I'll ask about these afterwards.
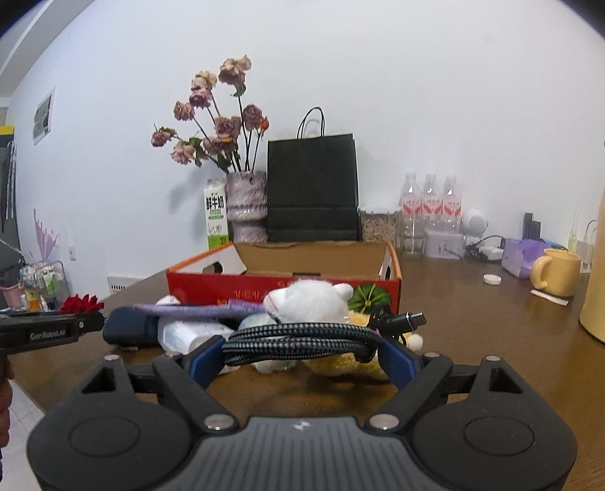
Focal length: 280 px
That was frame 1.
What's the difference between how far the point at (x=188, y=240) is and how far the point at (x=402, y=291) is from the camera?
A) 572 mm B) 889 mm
A) 572 mm
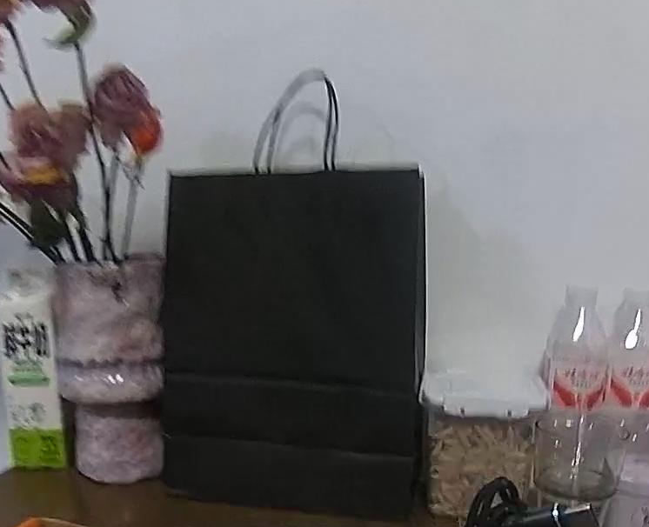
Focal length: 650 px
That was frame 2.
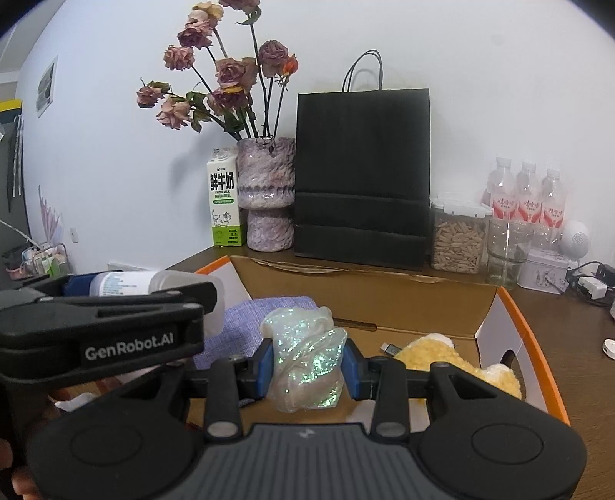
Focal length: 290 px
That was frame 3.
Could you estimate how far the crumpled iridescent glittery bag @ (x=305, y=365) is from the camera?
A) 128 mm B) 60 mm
A) 128 mm
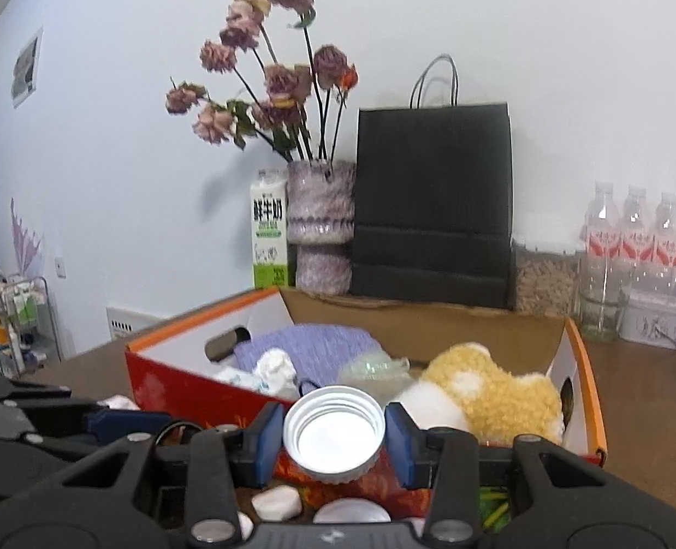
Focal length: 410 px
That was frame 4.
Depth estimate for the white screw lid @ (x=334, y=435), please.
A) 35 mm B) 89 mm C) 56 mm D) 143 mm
D) 143 mm
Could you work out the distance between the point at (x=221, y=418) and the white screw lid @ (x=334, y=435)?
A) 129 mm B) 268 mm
A) 129 mm
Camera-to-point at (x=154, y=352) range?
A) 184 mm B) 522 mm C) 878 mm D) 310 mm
D) 310 mm
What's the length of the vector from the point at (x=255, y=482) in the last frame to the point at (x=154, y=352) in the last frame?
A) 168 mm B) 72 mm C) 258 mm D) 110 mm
C) 258 mm
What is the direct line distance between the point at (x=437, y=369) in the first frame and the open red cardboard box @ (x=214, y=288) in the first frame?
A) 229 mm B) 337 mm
B) 337 mm
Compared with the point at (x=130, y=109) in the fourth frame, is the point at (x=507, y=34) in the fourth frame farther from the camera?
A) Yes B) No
B) No
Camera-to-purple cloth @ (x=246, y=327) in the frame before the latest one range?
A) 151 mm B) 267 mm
B) 267 mm
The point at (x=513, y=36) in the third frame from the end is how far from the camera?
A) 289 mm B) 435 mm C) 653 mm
C) 653 mm
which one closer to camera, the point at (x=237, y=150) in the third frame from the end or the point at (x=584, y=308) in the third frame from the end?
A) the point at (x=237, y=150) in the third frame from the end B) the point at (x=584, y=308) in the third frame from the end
B) the point at (x=584, y=308) in the third frame from the end
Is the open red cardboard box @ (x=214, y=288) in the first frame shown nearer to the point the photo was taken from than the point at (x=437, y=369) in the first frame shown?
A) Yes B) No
B) No
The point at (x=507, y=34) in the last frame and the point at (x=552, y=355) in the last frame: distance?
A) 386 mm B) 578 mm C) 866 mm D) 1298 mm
B) 578 mm
